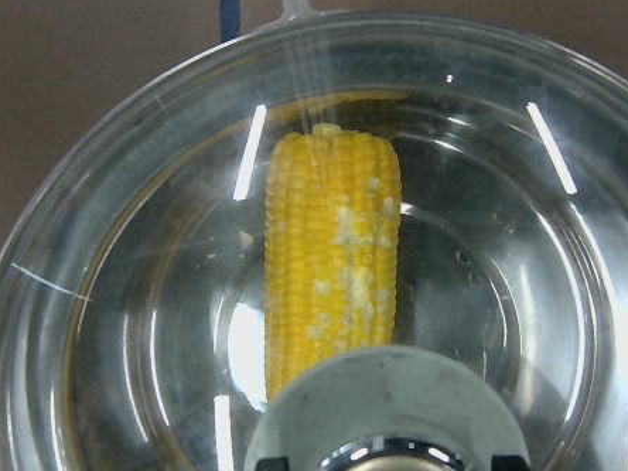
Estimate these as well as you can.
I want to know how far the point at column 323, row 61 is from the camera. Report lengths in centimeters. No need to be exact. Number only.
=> 19
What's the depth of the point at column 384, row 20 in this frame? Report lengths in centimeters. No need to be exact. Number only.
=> 19
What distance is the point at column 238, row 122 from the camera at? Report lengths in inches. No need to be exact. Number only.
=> 8
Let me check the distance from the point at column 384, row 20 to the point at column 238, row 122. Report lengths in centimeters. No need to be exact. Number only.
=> 5
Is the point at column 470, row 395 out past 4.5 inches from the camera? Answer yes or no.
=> Yes.
